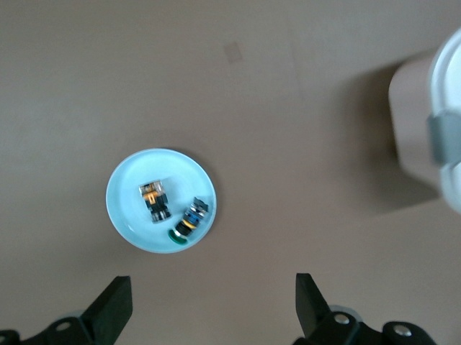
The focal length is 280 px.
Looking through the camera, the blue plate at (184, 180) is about 481mm away.
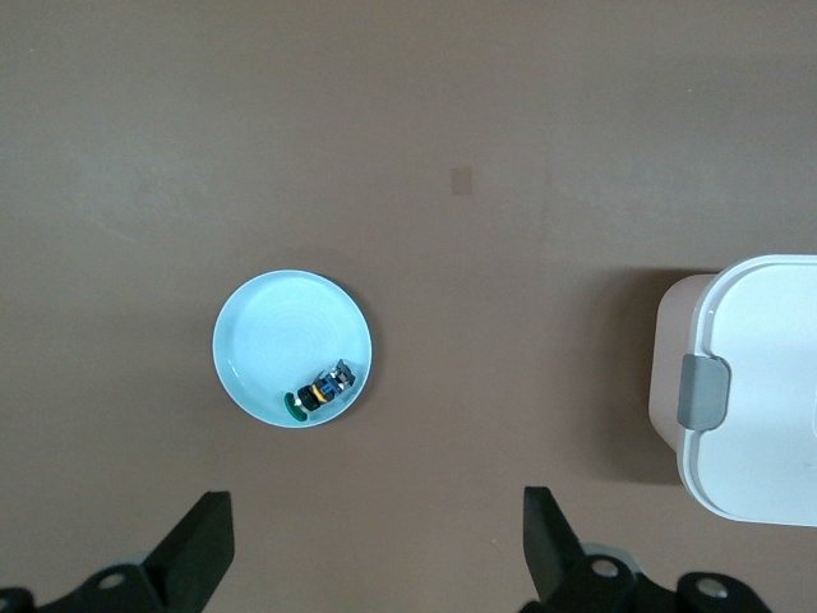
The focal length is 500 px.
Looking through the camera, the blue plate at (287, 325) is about 581mm away.
